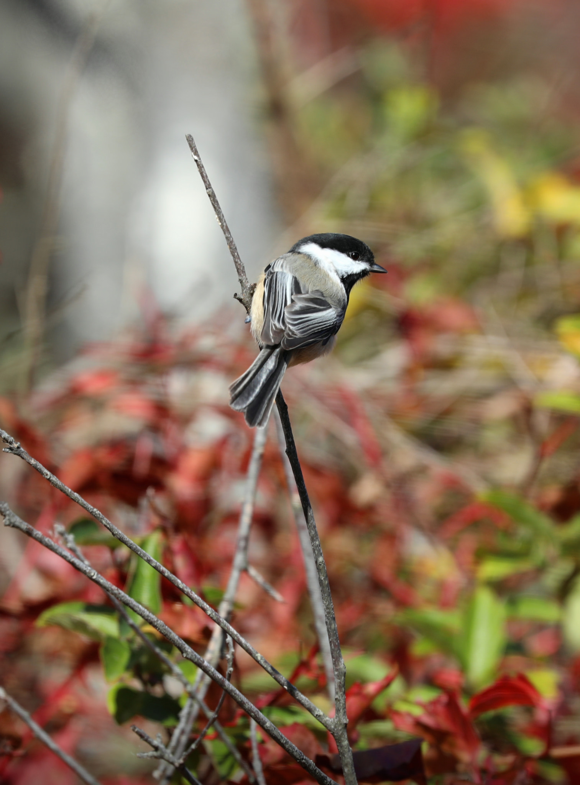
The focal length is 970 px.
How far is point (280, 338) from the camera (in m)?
0.386
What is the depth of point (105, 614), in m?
0.361
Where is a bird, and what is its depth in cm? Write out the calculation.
Location: (298, 314)
Edge pixels: (242, 410), (344, 235)
Apparent span = sqrt((344 - 242)^2 + (410 - 235)^2) = 203 px
Actual span ≈ 8.6 cm
Distance from the camera = focal length * actual span / apparent span = 970 * 8.6 / 203 = 41.1 cm
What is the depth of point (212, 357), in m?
0.562
